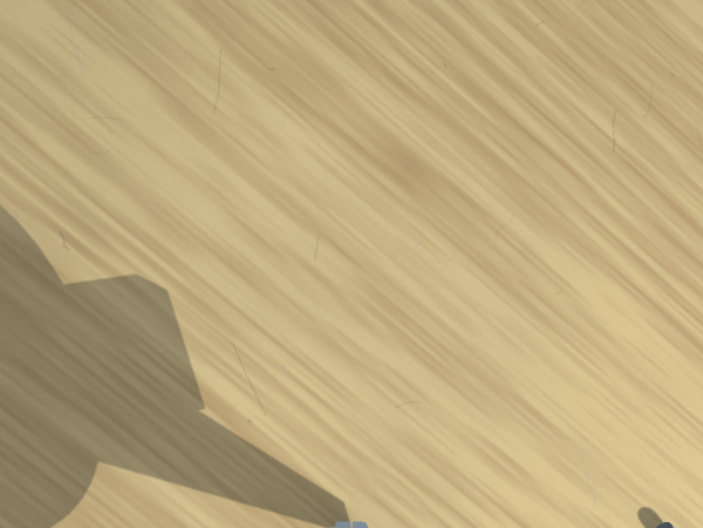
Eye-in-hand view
1. How far does the spot at pixel (354, 46) sit from the spot at pixel (298, 342) in cm? Reply in plain English.
Straight-line distance, the spot at pixel (298, 342) to the spot at pixel (354, 46): 8.3 cm.
2. Is the spot at pixel (354, 46) more distant from the camera than 10 cm?
yep
3. From where this photo was taken, how far away is the spot at pixel (156, 141) in cm? Use a full sentence.
The camera sees the spot at pixel (156, 141) at a depth of 15.5 cm.
4. What's the distance between the spot at pixel (24, 97) and the spot at pixel (244, 208) in cm? Use a full sentence.
As the crow flies, the spot at pixel (24, 97) to the spot at pixel (244, 208) is 6.2 cm.
5. How far is the spot at pixel (396, 283) from where the picture was taken in cm? Use a full sentence.
From the lens, the spot at pixel (396, 283) is about 16.2 cm away.
